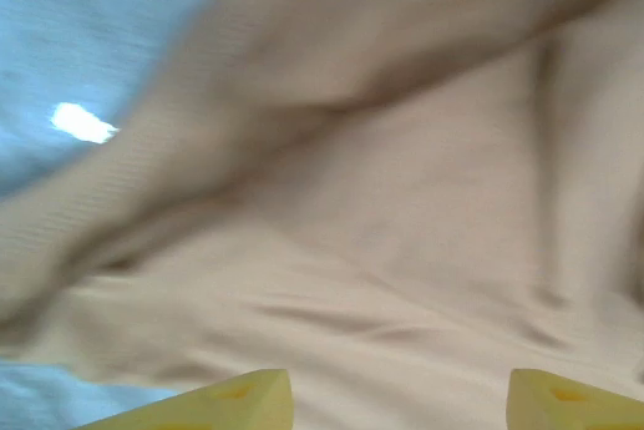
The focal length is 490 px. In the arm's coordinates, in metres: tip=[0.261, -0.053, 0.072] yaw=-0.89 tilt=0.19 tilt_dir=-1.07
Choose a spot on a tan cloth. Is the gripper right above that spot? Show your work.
Tan cloth: pixel (451, 150)
Spot straight below the gripper: (360, 237)
Gap right in the picture ~ 0.026 m
Gap up in the picture ~ 0.026 m
Picture right, in the arm's axes = (cos(yaw), sin(yaw)) = (cos(-0.89), sin(-0.89)) = (0.629, -0.777)
Picture up, in the arm's axes = (-sin(yaw), cos(yaw)) = (0.777, 0.629)
Move = gap right * picture right + gap up * picture up = 0.026 * (0.629, -0.777) + 0.026 * (0.777, 0.629) = (0.037, -0.004) m
New position = tip + move = (0.261, -0.053) + (0.037, -0.004) = (0.298, -0.057) m
Length of the move = sqrt(0.037**2 + (-0.004)**2) = 0.037 m
Lined up (within 0.02 m)? 0.037 >= 0.02, so no
